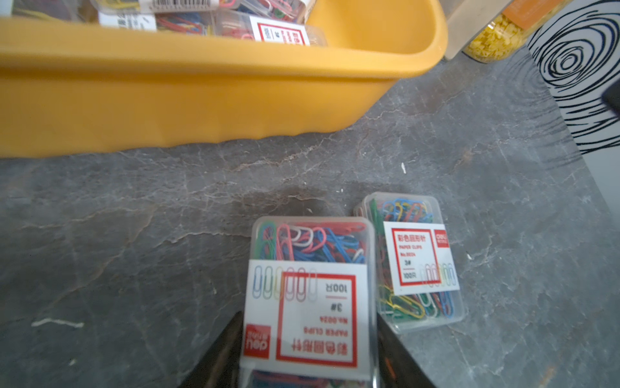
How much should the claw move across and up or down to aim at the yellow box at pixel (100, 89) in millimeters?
left: 59 mm, up: 86 mm

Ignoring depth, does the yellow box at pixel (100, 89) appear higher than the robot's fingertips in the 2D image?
yes

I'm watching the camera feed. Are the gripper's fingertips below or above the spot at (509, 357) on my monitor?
above

